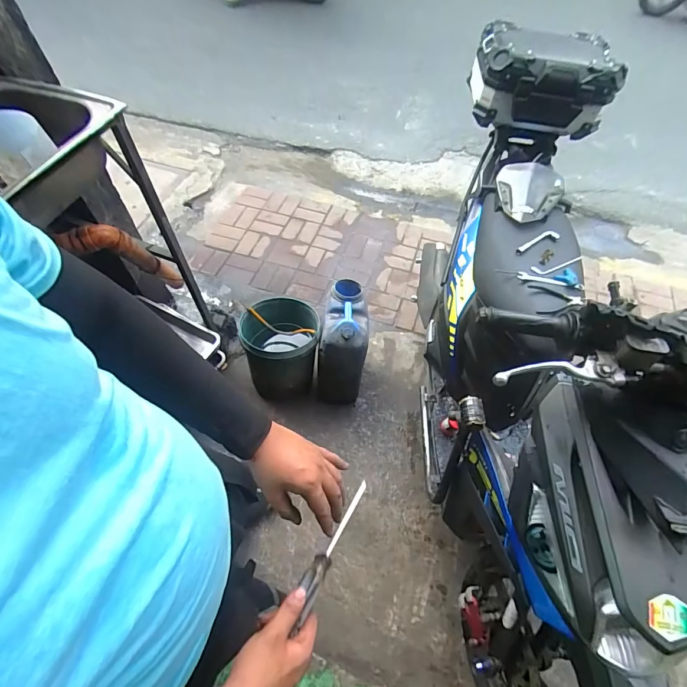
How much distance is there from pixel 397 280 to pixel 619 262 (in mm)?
1422

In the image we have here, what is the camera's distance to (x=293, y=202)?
2.74m

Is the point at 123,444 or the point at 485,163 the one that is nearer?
the point at 123,444

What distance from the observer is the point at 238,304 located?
6.796 ft

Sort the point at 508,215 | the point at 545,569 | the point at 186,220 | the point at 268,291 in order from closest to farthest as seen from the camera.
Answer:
1. the point at 545,569
2. the point at 508,215
3. the point at 268,291
4. the point at 186,220

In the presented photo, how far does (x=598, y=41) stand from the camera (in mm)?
1445

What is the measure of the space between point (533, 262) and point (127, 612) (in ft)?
3.83

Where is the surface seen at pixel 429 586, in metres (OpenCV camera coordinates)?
(0.271, 0.762, 1.206)

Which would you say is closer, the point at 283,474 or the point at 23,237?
the point at 23,237

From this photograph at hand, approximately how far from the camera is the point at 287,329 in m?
1.65

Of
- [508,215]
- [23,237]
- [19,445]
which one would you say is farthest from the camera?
[508,215]

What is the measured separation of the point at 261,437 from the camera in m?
0.47

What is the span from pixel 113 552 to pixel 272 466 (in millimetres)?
240

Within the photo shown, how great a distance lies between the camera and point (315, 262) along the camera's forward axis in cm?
234.0

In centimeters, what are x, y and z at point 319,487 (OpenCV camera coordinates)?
(-3.0, 18.0, 48.0)

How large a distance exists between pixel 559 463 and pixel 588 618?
233 mm

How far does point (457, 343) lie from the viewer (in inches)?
50.44

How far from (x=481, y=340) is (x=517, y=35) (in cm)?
115.2

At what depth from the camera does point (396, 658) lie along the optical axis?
108.5 centimetres

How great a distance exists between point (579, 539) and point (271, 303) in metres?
1.30

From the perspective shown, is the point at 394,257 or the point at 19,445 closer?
the point at 19,445

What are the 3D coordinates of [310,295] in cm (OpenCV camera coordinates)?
(-18.6, -26.8, 213.9)

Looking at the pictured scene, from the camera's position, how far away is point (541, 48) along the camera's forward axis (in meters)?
1.41
